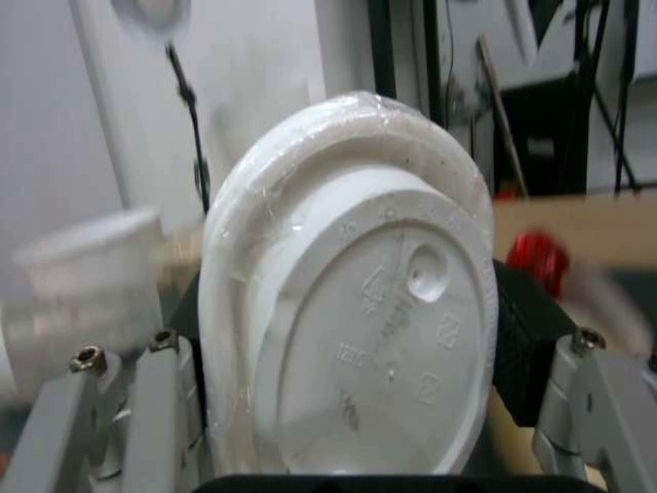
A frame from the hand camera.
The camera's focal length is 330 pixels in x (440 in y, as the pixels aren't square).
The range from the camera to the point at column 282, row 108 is 74 centimetres.
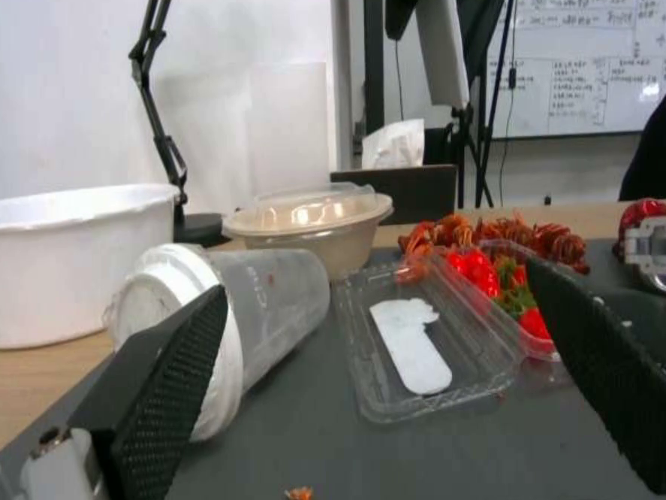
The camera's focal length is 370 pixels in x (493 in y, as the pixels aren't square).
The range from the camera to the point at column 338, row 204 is 48 centimetres.
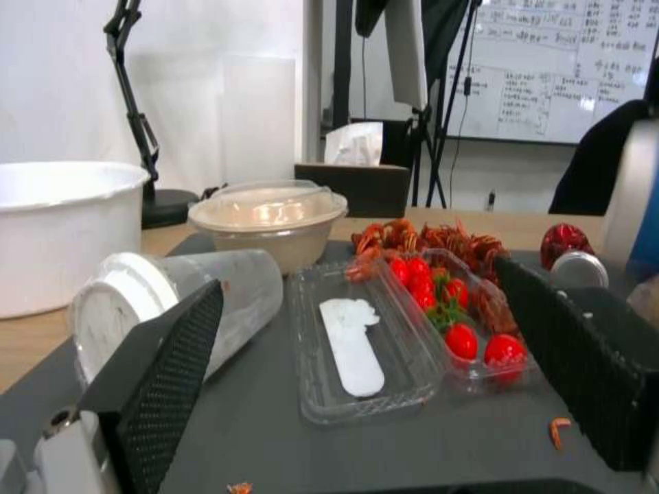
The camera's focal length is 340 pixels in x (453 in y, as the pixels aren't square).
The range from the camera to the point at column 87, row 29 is 69 centimetres.
